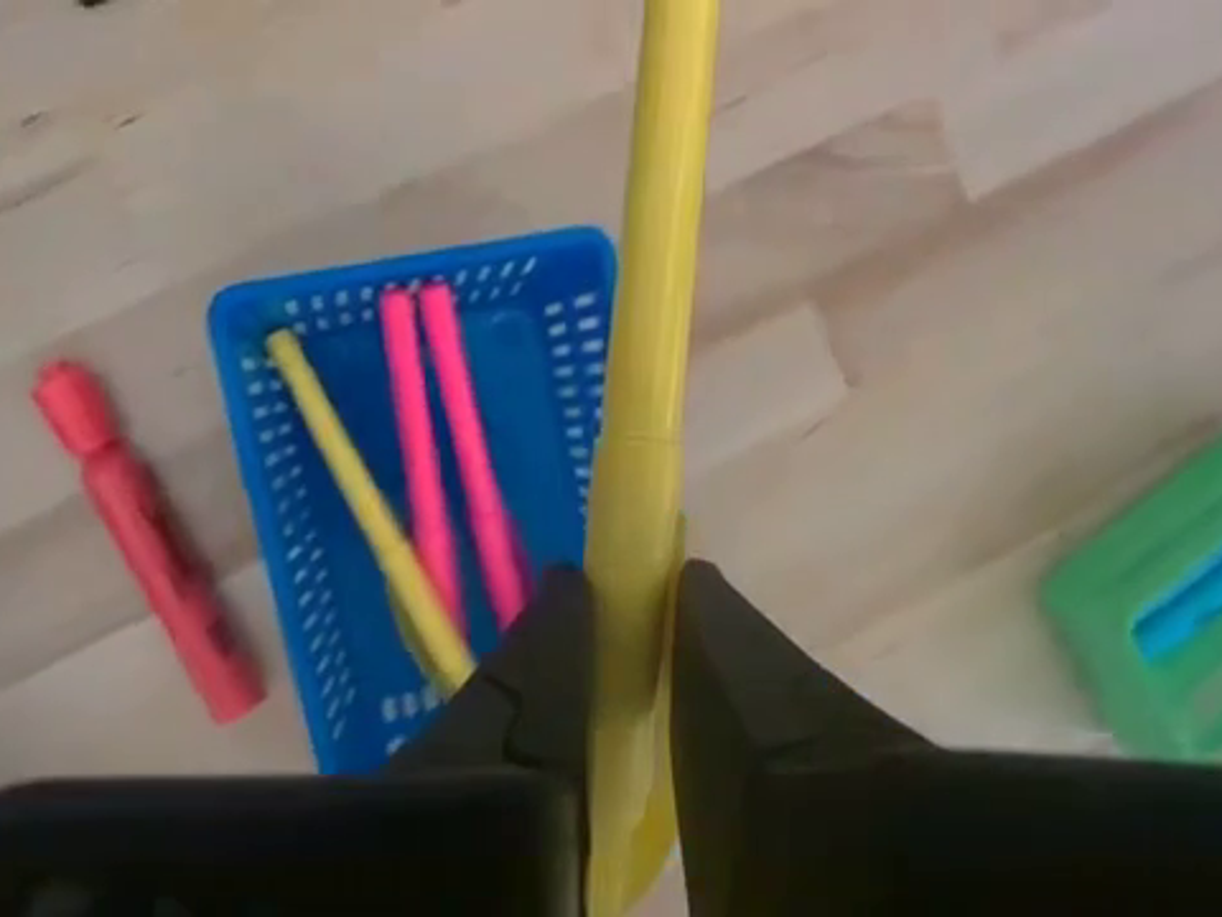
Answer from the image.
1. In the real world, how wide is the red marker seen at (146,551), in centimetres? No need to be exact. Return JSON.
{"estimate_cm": 2}
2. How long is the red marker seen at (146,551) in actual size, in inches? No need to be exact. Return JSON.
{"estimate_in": 5}
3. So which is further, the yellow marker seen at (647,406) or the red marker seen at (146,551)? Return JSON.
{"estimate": "red marker"}
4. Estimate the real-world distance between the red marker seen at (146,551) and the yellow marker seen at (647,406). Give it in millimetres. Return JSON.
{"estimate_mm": 207}
